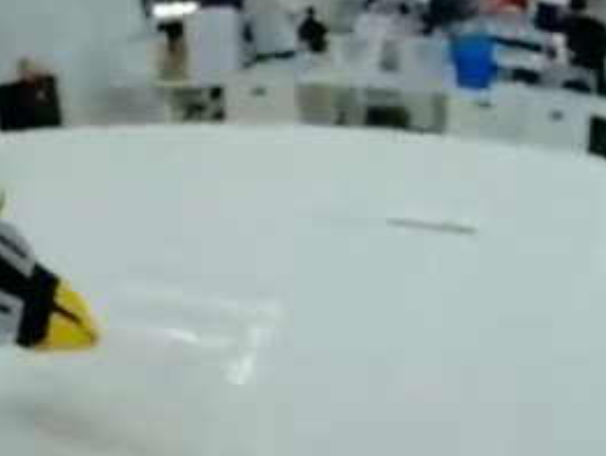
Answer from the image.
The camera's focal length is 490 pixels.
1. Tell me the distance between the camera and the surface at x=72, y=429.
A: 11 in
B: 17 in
A: 11 in
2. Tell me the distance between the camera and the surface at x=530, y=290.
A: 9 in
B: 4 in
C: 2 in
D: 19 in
D: 19 in
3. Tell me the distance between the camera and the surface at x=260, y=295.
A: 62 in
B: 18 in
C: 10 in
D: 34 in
B: 18 in
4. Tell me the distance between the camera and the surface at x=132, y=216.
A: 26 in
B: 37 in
A: 26 in
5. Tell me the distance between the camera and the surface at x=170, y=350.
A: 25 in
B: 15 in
B: 15 in
